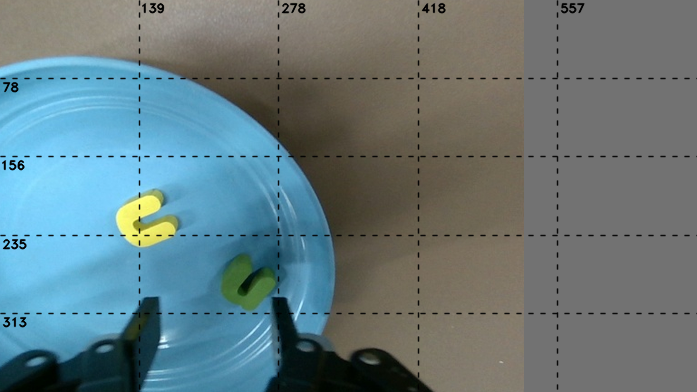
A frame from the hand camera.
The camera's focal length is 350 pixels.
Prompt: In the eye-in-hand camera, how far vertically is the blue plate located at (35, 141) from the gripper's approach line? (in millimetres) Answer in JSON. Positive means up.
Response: {"up_mm": 81}

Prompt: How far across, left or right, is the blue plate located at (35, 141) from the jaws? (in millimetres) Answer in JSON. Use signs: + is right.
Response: {"right_mm": -76}

